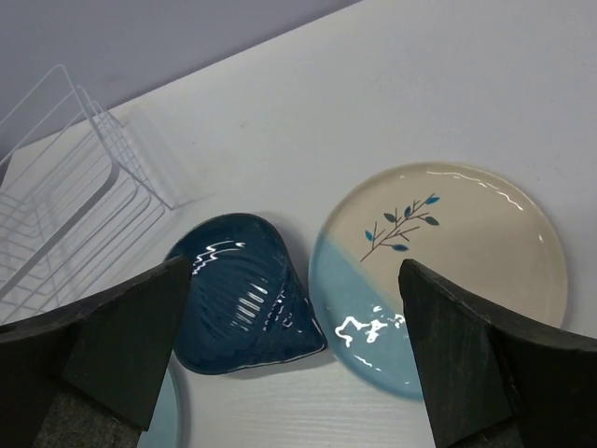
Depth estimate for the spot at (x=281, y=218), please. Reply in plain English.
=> 0.403 meters or so.
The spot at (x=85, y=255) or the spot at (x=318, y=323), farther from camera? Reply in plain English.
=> I'd go with the spot at (x=85, y=255).
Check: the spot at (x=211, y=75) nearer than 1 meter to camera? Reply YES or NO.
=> YES
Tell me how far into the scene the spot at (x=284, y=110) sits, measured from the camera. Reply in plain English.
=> I'd say 0.466 meters.
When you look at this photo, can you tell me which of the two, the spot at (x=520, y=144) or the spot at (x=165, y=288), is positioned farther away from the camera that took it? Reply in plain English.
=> The spot at (x=520, y=144) is deeper.
